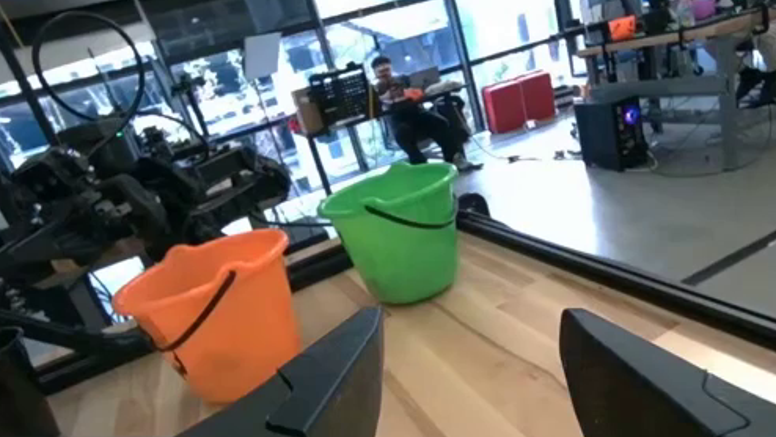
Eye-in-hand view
The green basket at (x=390, y=214), compared to the orange basket at (x=209, y=301), appears on the right side in the image.
Vertical direction of the green basket at (x=390, y=214) from the orange basket at (x=209, y=301) in the frame: up
